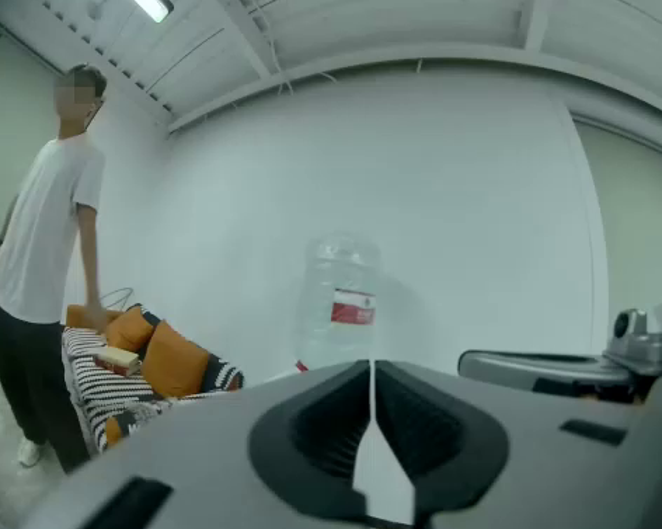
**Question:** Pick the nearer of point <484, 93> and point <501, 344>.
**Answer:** Point <501, 344>.

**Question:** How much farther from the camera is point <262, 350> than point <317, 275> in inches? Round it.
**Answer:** 15 inches.

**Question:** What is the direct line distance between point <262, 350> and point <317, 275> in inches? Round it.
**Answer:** 25 inches.

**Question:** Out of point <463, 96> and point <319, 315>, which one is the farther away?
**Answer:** Point <463, 96>.

